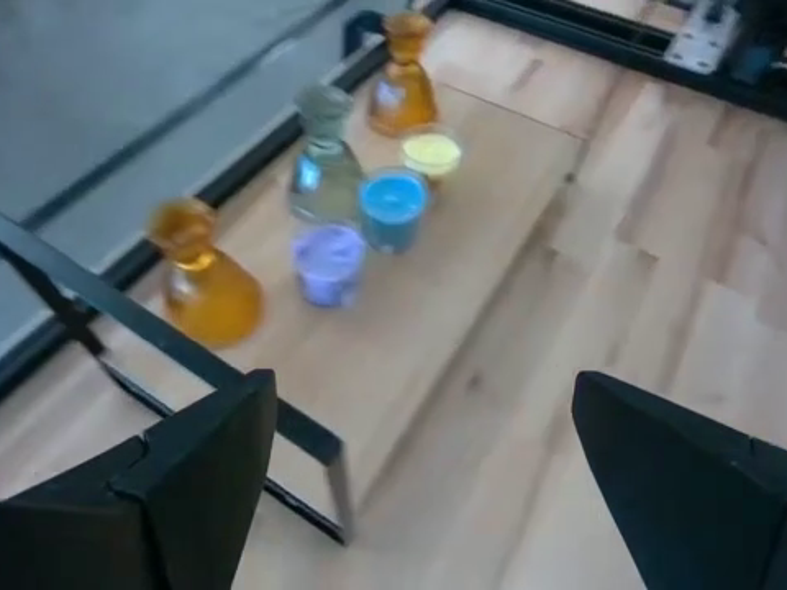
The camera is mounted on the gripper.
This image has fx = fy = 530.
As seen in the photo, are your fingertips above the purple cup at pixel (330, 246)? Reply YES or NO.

NO

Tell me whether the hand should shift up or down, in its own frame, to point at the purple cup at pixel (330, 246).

down

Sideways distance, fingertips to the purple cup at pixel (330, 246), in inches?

left: 1.8 in

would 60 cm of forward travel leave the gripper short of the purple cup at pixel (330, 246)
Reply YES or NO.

NO

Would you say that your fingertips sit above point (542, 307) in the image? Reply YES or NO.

NO

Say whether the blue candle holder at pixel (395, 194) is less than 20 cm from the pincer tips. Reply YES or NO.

NO

